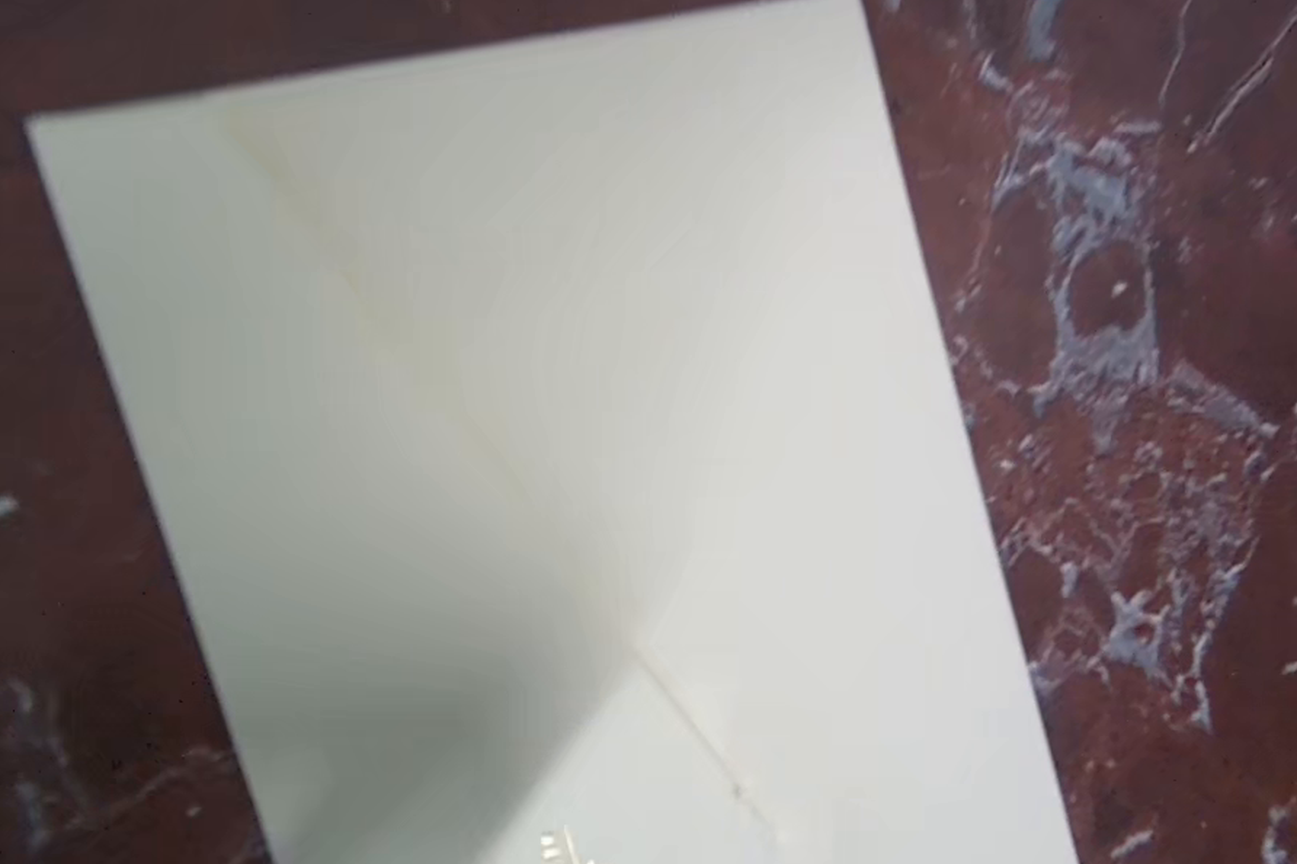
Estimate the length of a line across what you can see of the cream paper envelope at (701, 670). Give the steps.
Real size ≈ 11.2 cm
Edges: (250, 786), (1003, 593)
Apparent size = √((1003 - 250)² + (786 - 593)²) = 777 px
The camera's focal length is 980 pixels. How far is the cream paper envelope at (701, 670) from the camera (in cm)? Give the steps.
Distance from the camera = focal length · real size / apparent size = 980 · 11.2 / 777 = 14.1 cm
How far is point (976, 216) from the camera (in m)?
0.164
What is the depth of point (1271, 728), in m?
0.193
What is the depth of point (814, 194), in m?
0.150
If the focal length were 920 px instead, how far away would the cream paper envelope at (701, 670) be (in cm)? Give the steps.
Distance from the camera = focal length · real size / apparent size = 920 · 11.2 / 777 = 13.3 cm
